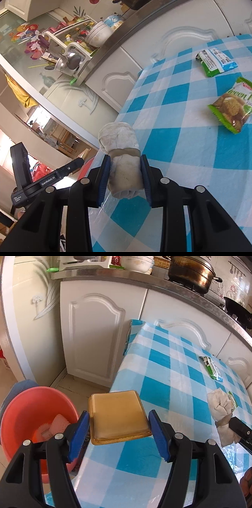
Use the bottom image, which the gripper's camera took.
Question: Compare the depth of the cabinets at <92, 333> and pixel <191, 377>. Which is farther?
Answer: cabinets at <92, 333>

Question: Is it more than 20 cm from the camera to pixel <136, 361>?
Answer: Yes.

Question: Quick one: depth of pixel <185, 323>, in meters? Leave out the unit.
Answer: 0.398

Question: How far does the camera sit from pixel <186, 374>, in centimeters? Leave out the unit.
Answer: 26.9

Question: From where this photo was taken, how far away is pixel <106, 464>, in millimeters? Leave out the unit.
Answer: 114

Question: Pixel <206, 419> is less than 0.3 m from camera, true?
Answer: Yes.

